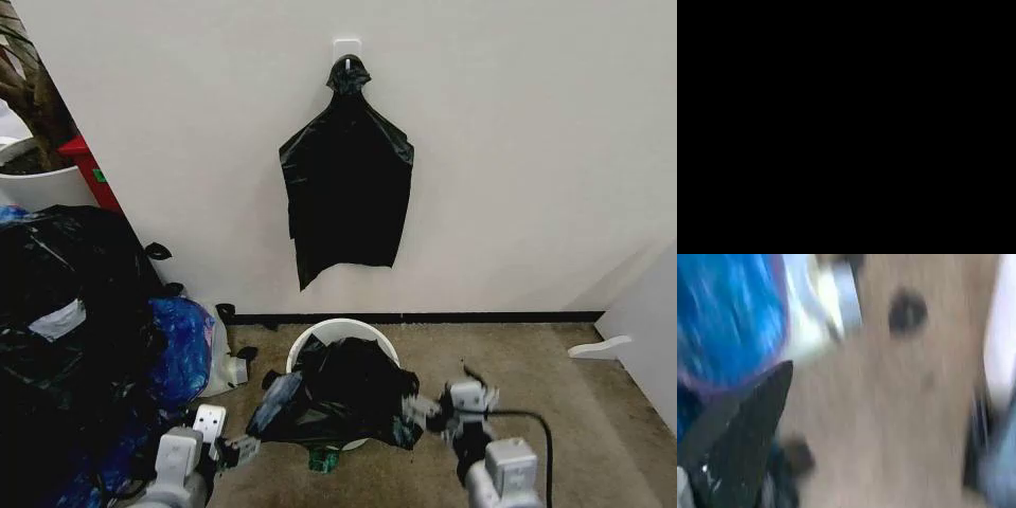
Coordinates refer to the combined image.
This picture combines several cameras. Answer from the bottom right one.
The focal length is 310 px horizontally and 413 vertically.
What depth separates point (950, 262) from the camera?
49.3 cm

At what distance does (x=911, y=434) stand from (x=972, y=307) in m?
0.185

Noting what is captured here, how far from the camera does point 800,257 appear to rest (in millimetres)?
439

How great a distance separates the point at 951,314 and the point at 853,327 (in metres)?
0.158

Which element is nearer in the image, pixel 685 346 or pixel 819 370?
pixel 685 346

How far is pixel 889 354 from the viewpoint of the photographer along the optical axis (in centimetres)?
47.0

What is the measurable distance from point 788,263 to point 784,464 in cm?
20.6

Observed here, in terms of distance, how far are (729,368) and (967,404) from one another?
0.322m

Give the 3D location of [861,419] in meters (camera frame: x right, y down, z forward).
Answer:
(0.024, 0.043, 0.448)

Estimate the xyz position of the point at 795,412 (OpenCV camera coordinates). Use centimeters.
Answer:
(-7.3, 3.5, 47.1)

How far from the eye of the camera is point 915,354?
46.1 cm

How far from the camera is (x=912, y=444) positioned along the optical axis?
42.4 centimetres

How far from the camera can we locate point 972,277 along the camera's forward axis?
479 mm

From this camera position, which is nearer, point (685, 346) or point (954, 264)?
point (685, 346)

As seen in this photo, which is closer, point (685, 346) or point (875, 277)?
point (685, 346)

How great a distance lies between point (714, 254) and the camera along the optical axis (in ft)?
1.301

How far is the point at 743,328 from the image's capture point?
40.3cm
